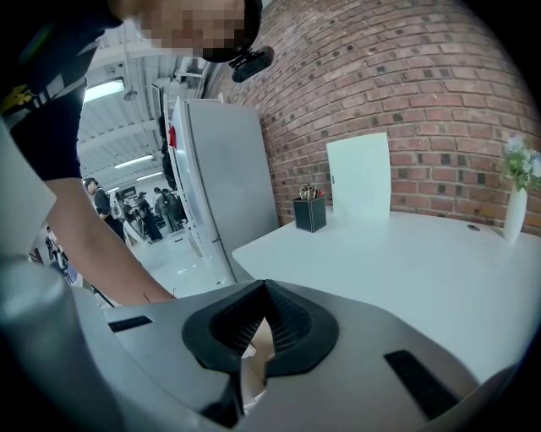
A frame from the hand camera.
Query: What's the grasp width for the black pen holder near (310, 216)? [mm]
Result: I'd put it at 115 mm.
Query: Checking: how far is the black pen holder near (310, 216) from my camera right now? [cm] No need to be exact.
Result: Maybe 43 cm.
